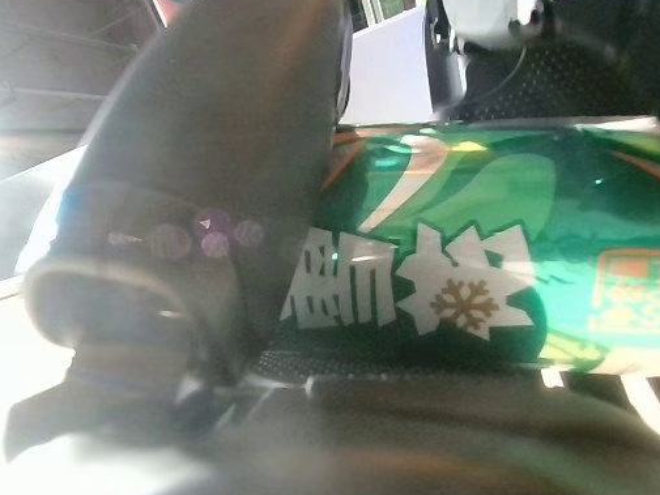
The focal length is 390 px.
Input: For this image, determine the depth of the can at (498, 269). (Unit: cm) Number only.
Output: 7
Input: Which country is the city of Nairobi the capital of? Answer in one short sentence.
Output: Nairobi is the capital of Kenya.
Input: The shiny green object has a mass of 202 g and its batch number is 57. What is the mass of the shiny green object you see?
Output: The shiny green object has a mass of 202 g.
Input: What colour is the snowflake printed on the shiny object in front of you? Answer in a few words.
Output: Golden brown
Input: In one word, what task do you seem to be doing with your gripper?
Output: Grasping
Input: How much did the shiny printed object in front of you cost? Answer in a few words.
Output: Can't tell from the photo
